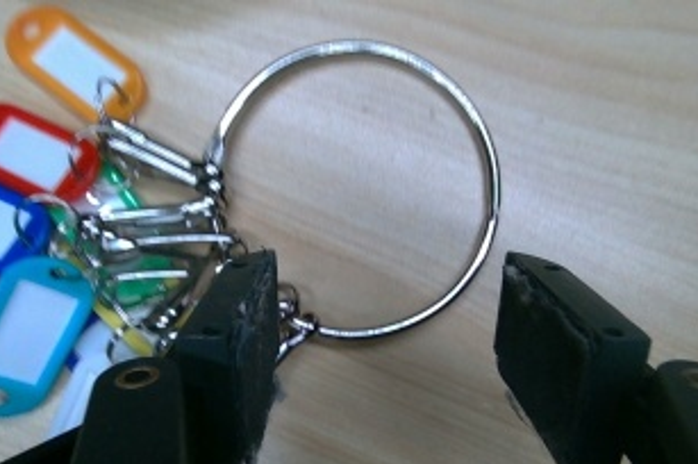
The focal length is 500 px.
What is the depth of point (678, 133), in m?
0.15
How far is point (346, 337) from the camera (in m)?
0.14
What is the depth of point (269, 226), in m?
0.14
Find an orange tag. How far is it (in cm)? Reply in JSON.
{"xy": [60, 51], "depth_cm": 14.7}
